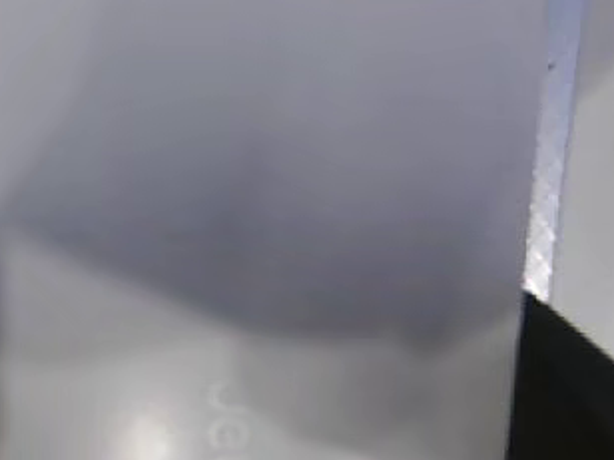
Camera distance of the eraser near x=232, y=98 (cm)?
9.4 cm.
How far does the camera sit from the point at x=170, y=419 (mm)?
103 mm.
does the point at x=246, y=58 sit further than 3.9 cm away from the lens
Yes.
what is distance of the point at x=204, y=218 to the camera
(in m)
0.097 m.
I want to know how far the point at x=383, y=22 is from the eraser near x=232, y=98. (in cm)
1.6 cm.
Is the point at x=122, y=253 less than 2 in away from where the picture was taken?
No.
